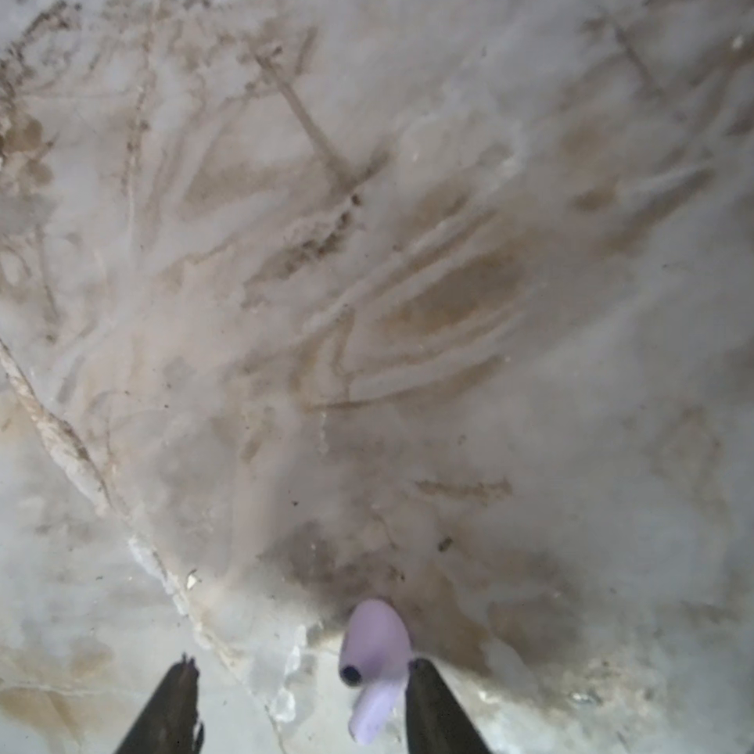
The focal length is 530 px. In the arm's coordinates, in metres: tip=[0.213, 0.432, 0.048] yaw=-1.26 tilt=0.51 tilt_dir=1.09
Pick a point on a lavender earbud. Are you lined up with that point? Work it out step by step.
Lavender earbud: at (378, 644)
Where the gripper would land: (339, 613)
Error right in the picture ≈ 0.011 m
Error up in the picture ≈ -0.001 m
Picture right, in the arm's axes = (cos(yaw), sin(yaw)) = (cos(-1.26), sin(-1.26)) = (0.306, -0.952)
Picture up, in the arm's axes = (-sin(yaw), cos(yaw)) = (0.952, 0.306)
Move = error right × picture right + error up × picture up = 0.011 × (0.306, -0.952) + (-0.001) × (0.952, 0.306) = (0.002, -0.011) m
Target = tip + move = (0.213, 0.432) + (0.002, -0.011) = (0.215, 0.421) m
Length of the move = √(0.002² + (-0.011)²) = 0.011 m
Lined up (within 0.02 m)? 0.011 < 0.02, so yes
